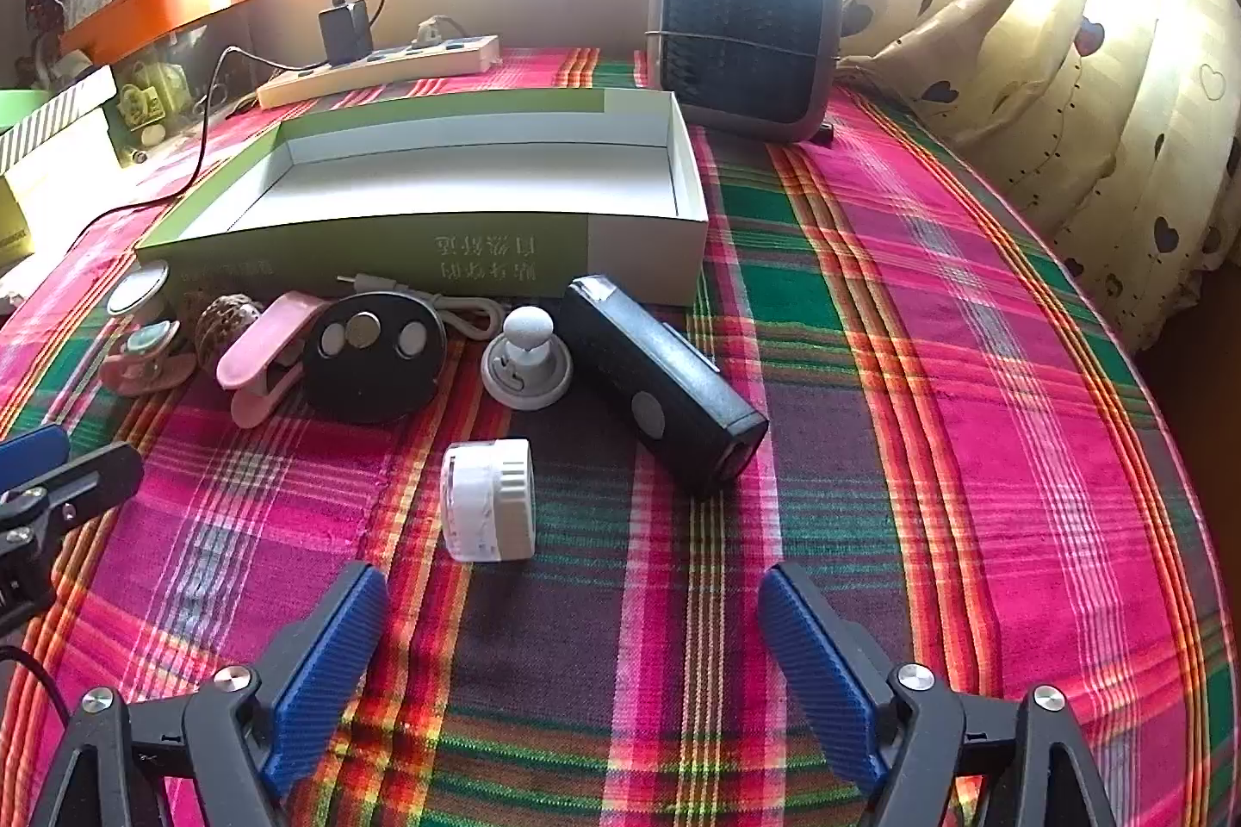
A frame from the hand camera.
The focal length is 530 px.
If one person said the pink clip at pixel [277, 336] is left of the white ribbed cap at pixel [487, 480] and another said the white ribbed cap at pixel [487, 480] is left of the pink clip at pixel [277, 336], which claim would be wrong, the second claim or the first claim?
The second claim
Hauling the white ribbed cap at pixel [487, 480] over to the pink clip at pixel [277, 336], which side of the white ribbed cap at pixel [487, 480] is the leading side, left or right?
Left
